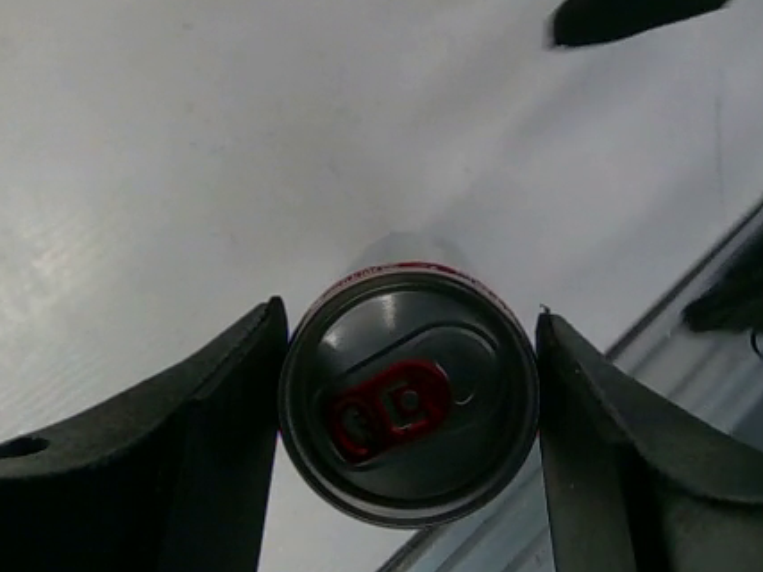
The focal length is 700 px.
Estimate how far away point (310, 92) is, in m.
0.370
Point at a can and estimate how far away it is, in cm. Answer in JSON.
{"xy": [408, 381], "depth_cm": 13.6}
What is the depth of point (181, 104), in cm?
34.8
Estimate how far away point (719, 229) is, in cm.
45.2
